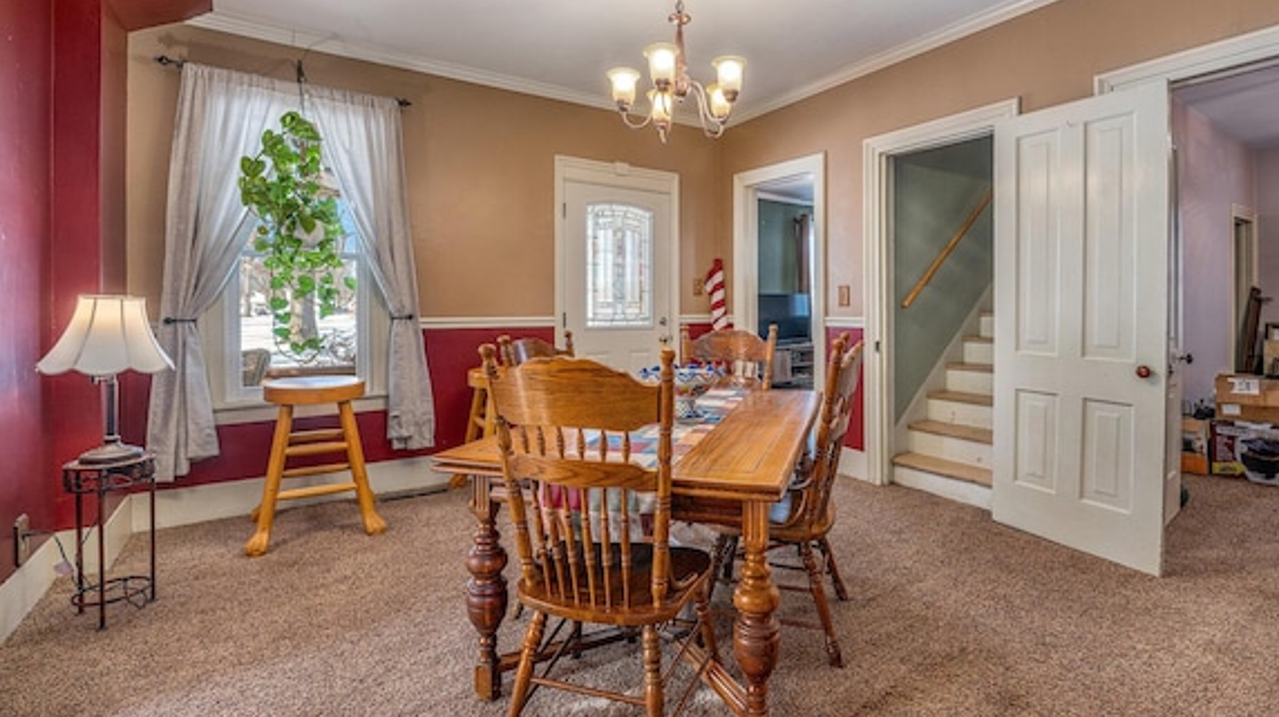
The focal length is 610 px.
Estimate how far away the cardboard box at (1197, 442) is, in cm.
422.7
